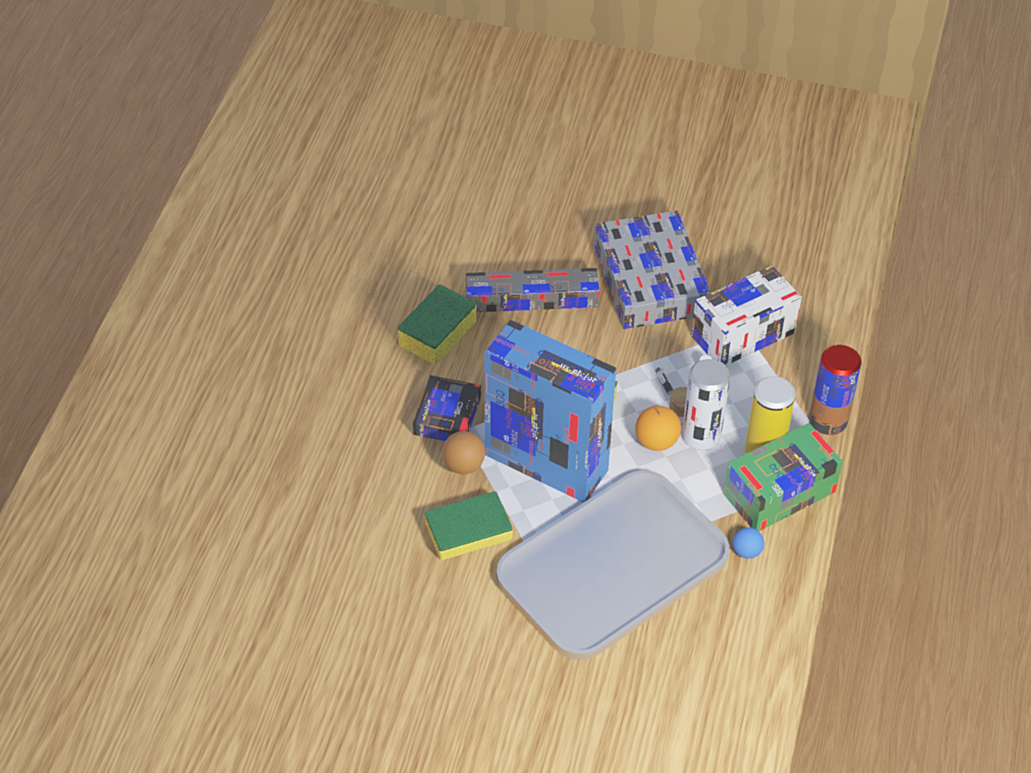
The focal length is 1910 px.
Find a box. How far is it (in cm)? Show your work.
Location: (446, 408)
Edge pixels: (420, 404), (474, 415)
Span in the image = √((474 - 420)² + (415 - 404)²) = 55 px
True span ≈ 7.6 cm
Distance from the camera = focal length × true span / span in the image = 1910 × 7.6 / 55 = 263.9 cm
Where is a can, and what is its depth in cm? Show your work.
Location: (770, 411)
Edge pixels: (766, 442), (777, 377)
Span in the image = √((777 - 766)² + (442 - 377)²) = 66 px
True span ≈ 8.9 cm
Distance from the camera = focal length × true span / span in the image = 1910 × 8.9 / 66 = 257.6 cm
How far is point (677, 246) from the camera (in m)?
2.73
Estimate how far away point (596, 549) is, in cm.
245.3
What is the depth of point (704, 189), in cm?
287.4
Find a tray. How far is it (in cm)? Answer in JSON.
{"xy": [612, 564], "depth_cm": 243.8}
